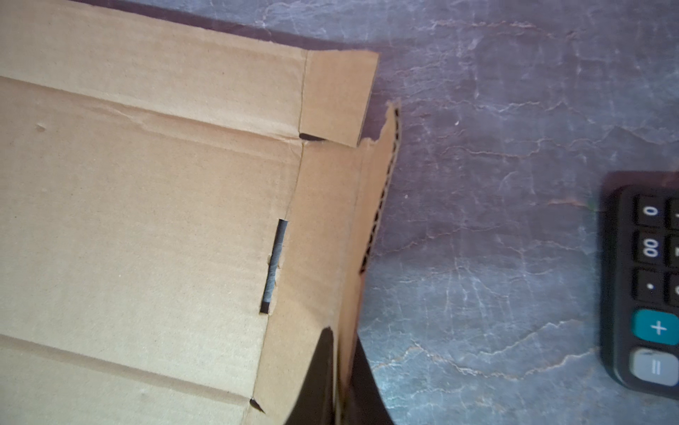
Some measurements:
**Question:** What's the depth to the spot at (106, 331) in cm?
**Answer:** 14.7 cm

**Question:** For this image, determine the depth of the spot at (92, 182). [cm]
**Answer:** 15.3 cm

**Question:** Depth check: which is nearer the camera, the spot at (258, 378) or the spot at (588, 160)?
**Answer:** The spot at (258, 378)

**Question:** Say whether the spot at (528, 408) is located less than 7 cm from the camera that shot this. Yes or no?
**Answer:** No

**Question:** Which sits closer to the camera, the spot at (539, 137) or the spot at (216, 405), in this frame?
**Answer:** The spot at (216, 405)

